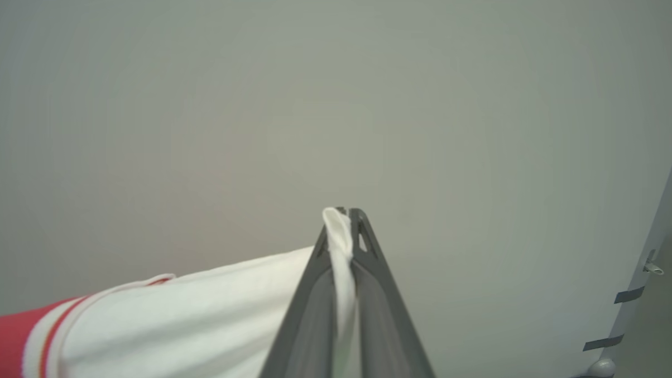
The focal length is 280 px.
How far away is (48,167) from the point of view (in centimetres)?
25.5

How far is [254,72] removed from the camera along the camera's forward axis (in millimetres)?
274

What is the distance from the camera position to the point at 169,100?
271 mm

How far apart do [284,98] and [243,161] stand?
0.073m

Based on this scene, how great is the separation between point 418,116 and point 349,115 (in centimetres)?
8.0

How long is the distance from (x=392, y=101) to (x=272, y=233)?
19.3 cm

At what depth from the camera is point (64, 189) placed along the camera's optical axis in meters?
0.256

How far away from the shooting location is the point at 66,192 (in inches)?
10.15

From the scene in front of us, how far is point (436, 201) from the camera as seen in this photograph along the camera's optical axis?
11.91 inches

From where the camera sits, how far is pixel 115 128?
0.265m

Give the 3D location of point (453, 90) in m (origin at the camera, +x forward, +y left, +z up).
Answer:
(0.319, -0.138, 0.115)

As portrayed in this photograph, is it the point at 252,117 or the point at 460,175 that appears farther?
the point at 460,175

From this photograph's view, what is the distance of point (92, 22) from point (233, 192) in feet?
0.772

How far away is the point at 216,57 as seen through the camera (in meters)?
0.280

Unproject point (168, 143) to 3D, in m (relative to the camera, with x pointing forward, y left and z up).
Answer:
(0.263, 0.161, 0.044)

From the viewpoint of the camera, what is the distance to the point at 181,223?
280 millimetres

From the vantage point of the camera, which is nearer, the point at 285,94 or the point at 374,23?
the point at 285,94

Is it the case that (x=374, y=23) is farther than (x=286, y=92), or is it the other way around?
(x=374, y=23)

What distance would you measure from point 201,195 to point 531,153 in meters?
0.404

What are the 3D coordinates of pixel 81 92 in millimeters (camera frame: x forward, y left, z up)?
(278, 267, 101)

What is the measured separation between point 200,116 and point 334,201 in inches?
6.13
